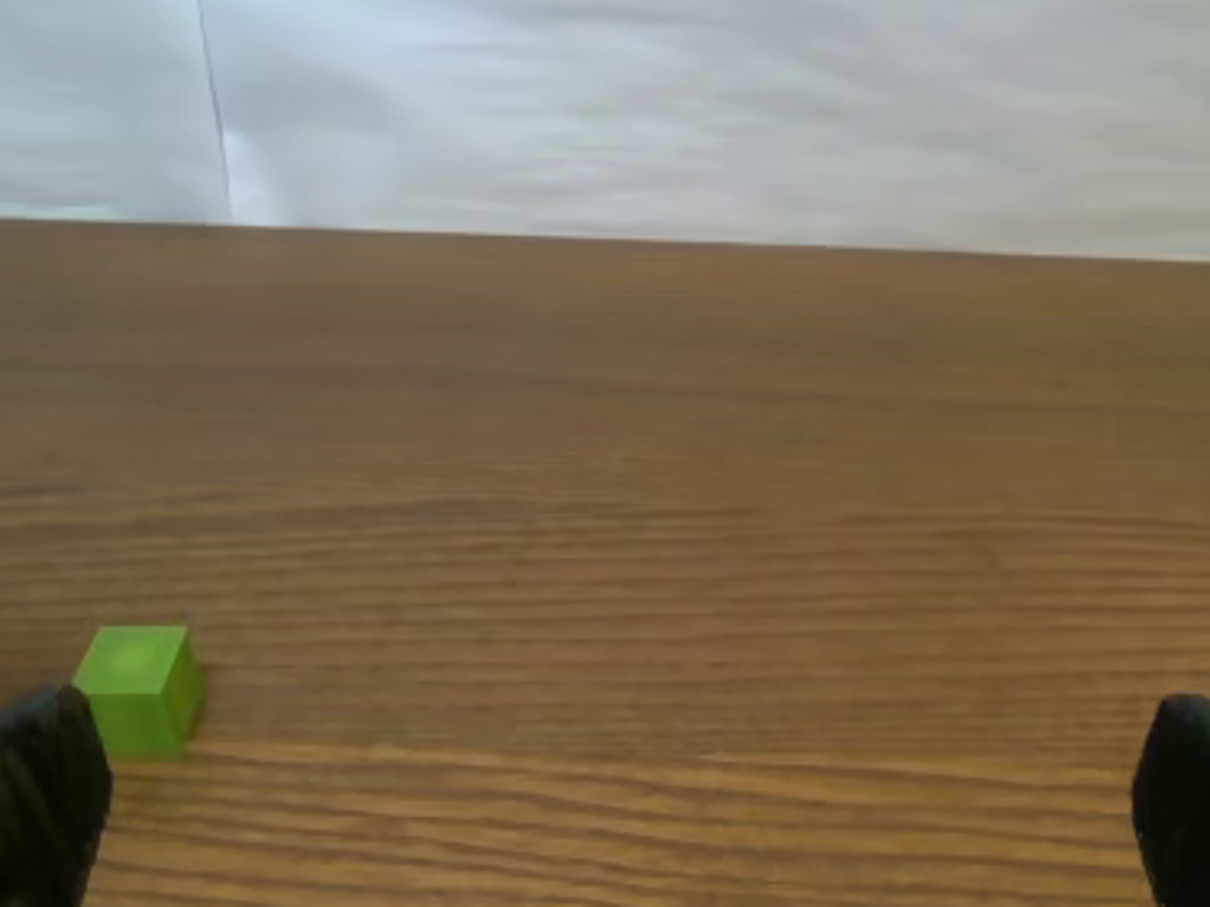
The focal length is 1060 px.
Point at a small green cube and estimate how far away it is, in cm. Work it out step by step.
Pixel: (143, 676)
Edge pixels: (138, 627), (138, 753)
Apparent span = 753 - 627 = 126 px
Real span ≈ 3.6 cm
Distance from the camera = focal length × real span / apparent span = 1060 × 3.6 / 126 = 30.3 cm
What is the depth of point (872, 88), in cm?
58.2
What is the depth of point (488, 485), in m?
0.42
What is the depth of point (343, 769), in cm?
30.2
